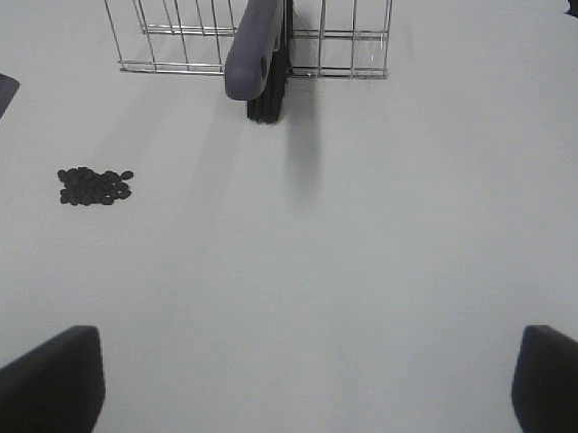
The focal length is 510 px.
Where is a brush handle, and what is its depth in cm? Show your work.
Location: (260, 30)
Edge pixels: (233, 42), (271, 54)
Apparent size = sqrt((271 - 233)^2 + (54 - 42)^2) = 40 px
Real size ≈ 2.8 cm
Depth = focal length * real size / apparent size = 510 * 2.8 / 40 = 35.7 cm
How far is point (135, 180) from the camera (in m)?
0.475
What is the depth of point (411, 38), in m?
0.627
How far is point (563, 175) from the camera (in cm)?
48.2
